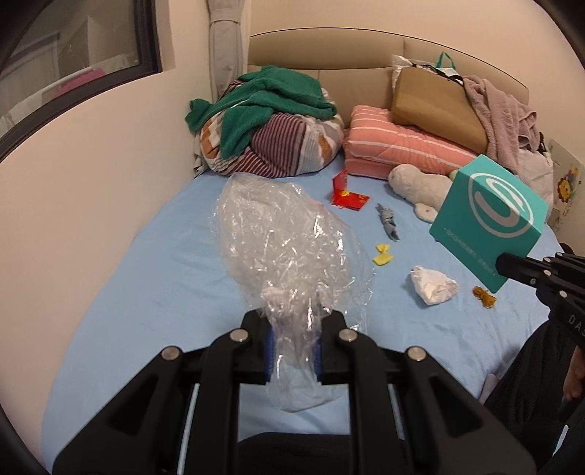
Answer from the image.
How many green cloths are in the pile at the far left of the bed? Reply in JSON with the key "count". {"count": 1}
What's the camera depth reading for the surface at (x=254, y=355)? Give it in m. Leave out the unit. 0.072
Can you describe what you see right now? A clear plastic bag is at the black gripper in front, over a bed with a light blue sheet, small items scattered on it, folded bedding piled at the headboard, and a teal box by another gripper on the right.
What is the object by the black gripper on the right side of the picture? A teal box
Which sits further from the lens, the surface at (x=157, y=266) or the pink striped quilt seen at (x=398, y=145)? pink striped quilt seen at (x=398, y=145)
